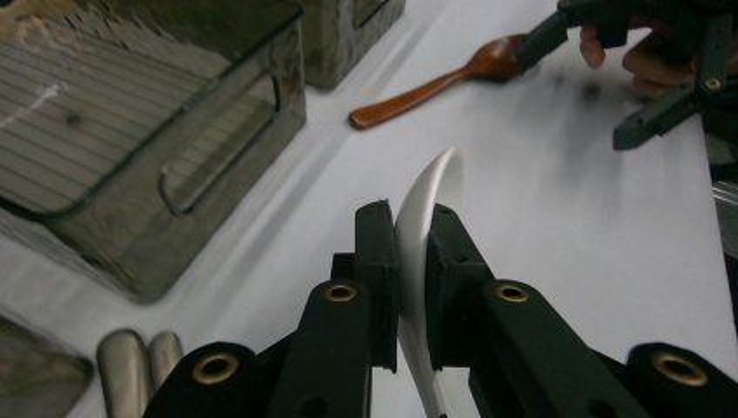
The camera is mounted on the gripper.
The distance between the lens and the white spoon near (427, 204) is 10.0 cm.
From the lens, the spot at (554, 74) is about 31.5 cm away.
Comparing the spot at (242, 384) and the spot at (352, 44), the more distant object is the spot at (352, 44).
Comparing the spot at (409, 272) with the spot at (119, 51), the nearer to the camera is the spot at (409, 272).
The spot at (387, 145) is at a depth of 25.1 cm.
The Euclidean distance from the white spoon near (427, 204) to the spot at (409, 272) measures 2.0 cm.
